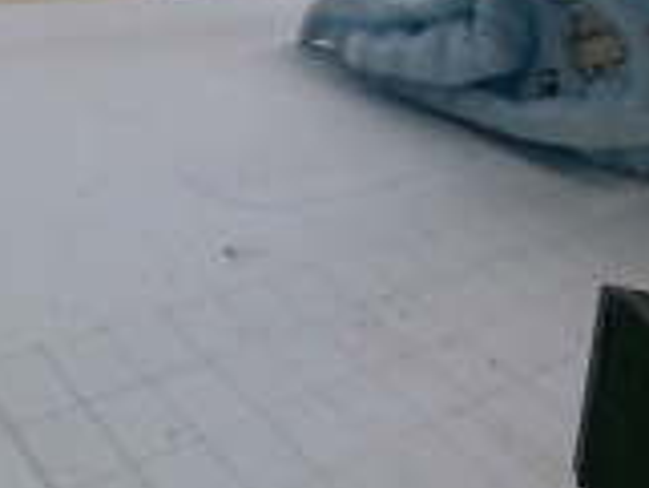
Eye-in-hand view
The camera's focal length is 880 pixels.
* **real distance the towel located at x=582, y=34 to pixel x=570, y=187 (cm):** 6
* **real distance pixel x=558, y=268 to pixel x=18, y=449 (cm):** 21
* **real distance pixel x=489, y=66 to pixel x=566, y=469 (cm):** 22
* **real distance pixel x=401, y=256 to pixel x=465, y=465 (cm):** 10
